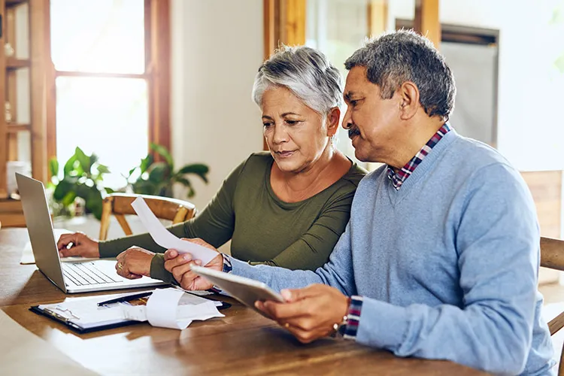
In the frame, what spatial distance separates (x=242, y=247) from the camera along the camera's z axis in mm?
2137

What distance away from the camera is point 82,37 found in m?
4.65

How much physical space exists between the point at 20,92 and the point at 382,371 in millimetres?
3597

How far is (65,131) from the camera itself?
4.65 meters

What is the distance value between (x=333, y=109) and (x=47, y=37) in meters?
3.08

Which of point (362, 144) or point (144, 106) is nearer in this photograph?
point (362, 144)

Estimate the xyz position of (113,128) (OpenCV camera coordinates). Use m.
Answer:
(-1.17, -0.41, 4.80)

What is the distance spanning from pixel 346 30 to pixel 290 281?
1.96 m

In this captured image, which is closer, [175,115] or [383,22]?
[383,22]

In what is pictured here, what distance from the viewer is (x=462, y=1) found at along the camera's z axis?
11.4ft

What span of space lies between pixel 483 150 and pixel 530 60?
8.32 ft

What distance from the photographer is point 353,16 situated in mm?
3311

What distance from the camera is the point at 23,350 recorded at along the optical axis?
124cm

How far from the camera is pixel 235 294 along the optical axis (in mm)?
1292

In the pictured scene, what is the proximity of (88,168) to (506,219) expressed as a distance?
349cm

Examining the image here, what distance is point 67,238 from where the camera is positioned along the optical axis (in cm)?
224

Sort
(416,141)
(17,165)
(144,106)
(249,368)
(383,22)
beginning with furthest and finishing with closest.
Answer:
(144,106) → (17,165) → (383,22) → (416,141) → (249,368)

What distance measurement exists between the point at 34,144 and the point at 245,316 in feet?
10.2

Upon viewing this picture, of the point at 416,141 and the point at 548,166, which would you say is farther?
the point at 548,166

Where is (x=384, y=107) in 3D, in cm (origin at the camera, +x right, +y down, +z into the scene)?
(23, -18, 154)

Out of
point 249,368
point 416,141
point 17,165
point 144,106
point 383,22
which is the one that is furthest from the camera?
point 144,106

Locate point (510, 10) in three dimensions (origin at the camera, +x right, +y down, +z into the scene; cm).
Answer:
(123, -96, 373)

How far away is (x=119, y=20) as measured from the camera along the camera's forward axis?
15.6 ft
